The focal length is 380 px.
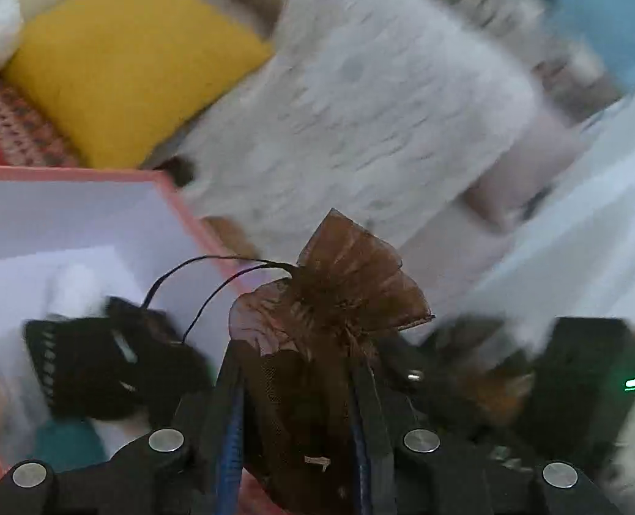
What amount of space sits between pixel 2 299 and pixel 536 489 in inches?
14.53

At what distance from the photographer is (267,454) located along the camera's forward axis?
0.096m

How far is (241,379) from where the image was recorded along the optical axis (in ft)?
0.311

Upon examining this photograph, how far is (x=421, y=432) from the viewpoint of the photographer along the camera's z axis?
0.245ft

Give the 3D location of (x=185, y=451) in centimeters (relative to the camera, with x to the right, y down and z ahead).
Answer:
(-2.6, 4.0, 6.6)

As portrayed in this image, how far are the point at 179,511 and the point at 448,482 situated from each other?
0.050 m

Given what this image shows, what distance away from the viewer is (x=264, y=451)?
0.095m

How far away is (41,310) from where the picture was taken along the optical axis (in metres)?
0.272

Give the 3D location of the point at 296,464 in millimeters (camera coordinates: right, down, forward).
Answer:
(-5, 58, 94)

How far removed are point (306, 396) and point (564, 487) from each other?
0.221ft

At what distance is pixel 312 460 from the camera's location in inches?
3.70

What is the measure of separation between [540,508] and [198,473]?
0.065 meters

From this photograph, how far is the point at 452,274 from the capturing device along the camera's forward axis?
0.788 meters

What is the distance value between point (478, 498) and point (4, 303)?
355 mm

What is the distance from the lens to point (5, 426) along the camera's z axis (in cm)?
18.5

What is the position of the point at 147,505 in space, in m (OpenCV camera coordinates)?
(-0.029, 0.045, 0.052)

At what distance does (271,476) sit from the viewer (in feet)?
0.315
